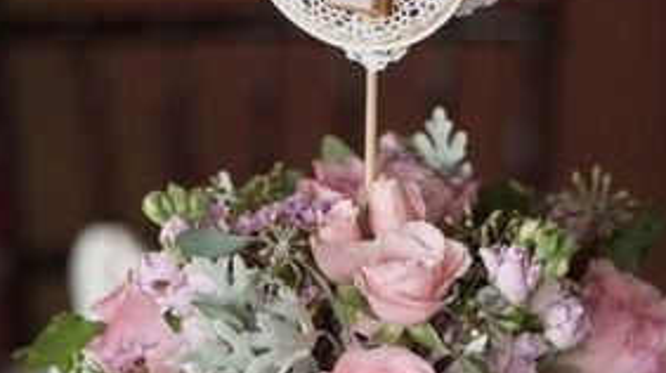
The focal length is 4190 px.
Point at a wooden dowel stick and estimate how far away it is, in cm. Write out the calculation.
Pixel: (371, 128)
Opposite edges: (367, 199), (371, 69)
Span in pixels = √((371 − 367)² + (199 − 69)²) = 130 px
Real span ≈ 5.0 cm
Distance from the camera = focal length × real span ÷ span in pixels = 4190 × 5.0 ÷ 130 = 161.2 cm
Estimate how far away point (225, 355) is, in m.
1.552
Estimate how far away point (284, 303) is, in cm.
154.8
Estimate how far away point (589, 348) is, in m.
1.565
